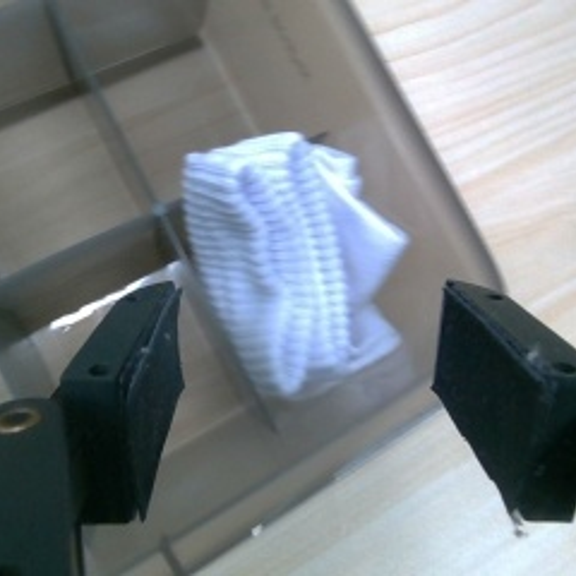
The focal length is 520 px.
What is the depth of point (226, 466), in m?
0.195
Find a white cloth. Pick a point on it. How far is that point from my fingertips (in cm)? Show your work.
Where the fingertips would meet: at (303, 322), depth ≈ 11.4 cm
White cloth: at (296, 248), depth ≈ 13.9 cm
Ahead = object depth - fingertip depth = 13.9 - 11.4 = 2.5 cm
Right of the fingertips ≈ 0.0 cm
Down from the fingertips ≈ -1.8 cm
Straight-line distance = sqrt(ahead^2 + right^2 + down^2) = sqrt(2.5^2 + 0.0^2 + (-1.8)^2) = 3.1 cm
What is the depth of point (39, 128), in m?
0.199
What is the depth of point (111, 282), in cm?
19.6
